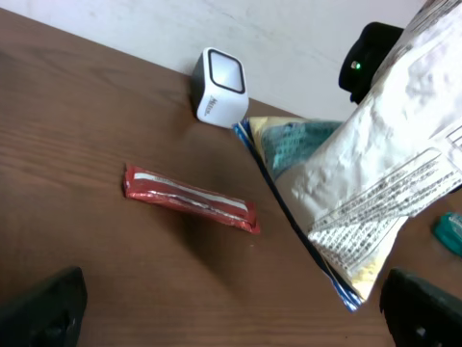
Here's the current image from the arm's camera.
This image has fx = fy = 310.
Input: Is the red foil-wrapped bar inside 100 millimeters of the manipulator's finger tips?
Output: No
